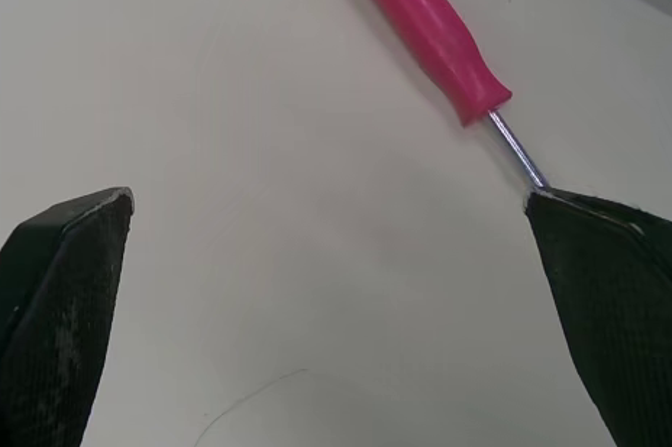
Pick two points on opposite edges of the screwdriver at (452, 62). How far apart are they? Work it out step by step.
Actual size ≈ 2.0 cm
Edge pixels: (430, 78), (476, 46)
Apparent size = √((476 − 430)² + (78 − 46)²) = 56 px
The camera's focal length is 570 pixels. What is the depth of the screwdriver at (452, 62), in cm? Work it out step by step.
Depth = focal length × actual size / apparent size = 570 × 2.0 / 56 = 20.4 cm
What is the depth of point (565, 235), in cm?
8.7
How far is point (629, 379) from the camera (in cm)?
7.2
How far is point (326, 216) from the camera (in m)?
0.21
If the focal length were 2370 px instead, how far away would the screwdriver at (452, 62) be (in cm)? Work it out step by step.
Depth = focal length × actual size / apparent size = 2370 × 2.0 / 56 = 84.6 cm
